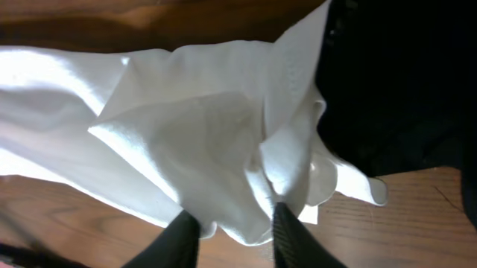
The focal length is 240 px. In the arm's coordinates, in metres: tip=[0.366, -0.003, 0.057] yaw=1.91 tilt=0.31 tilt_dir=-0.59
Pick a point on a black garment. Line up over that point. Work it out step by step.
Black garment: at (396, 81)
Spot straight below the gripper: (264, 129)
Gap right in the image ≈ 0.059 m
Gap up in the image ≈ 0.040 m
Image right, in the arm's axes = (cos(yaw), sin(yaw)) = (cos(1.91), sin(1.91)) = (-0.333, 0.943)
Image up, in the arm's axes = (-sin(yaw), cos(yaw)) = (-0.943, -0.333)
Move = gap right × image right + gap up × image up = 0.059 × (-0.333, 0.943) + 0.040 × (-0.943, -0.333) = (-0.057, 0.042) m
New position = tip + move = (0.366, -0.003) + (-0.057, 0.042) = (0.309, 0.039) m
Distance to move = √((-0.057)² + 0.042²) = 0.071 m
Lined up before moving (within 0.02 m)? 0.071 ≥ 0.02, so no
